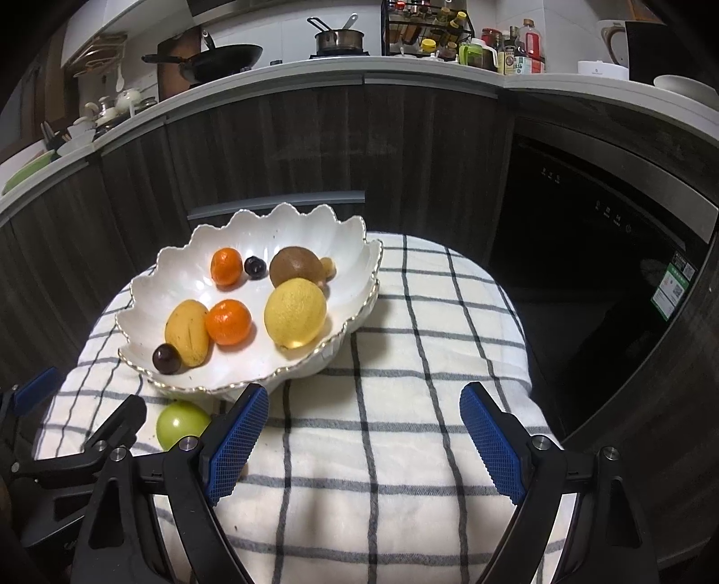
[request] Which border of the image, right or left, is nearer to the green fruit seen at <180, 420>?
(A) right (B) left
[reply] B
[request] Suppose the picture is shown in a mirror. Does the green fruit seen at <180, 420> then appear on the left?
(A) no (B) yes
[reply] A
